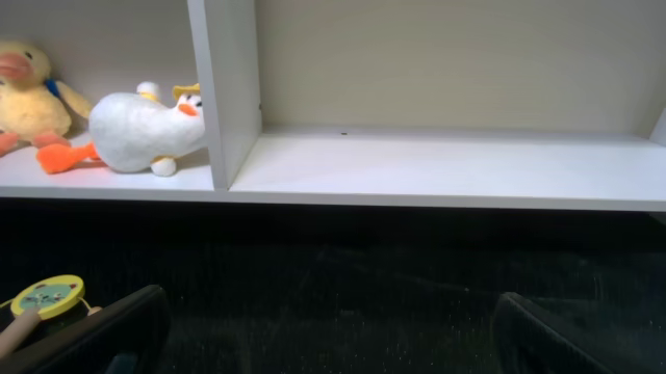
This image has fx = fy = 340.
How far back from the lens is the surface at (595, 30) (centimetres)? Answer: It's roughly 40.5 cm from the lens.
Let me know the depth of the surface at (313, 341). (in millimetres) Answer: Close to 280 mm.
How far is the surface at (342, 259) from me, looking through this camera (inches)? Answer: Approximately 14.5 in.
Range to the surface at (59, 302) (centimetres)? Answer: Approximately 29.7 cm.
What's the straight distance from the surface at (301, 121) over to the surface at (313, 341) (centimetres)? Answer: Straight line: 28.6 cm.
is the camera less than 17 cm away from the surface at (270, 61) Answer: No.
